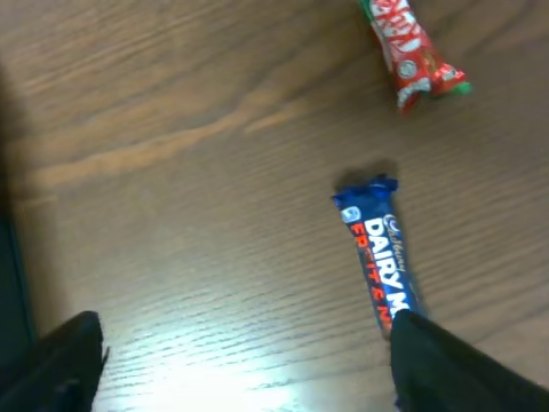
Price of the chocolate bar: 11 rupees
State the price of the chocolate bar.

The chocolate bar costs 11 rupees.

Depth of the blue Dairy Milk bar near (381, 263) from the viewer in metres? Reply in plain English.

That's 0.211 m.

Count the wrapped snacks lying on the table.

There are two wrapped snacks on the table.

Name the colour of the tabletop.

The tabletop is brown.

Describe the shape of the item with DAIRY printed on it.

It is a long, narrow rectangular bar.

